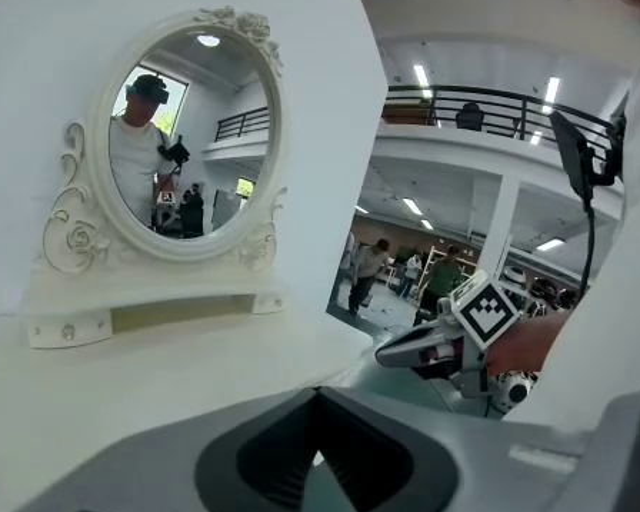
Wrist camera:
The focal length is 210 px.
- Find the distance between the point at (317, 339) and the camera.
- 0.614 m
- Need depth of the point at (425, 331) from the camera.
- 0.289 m
- Guess how far the point at (480, 193) is from the lens.
- 3.480 m
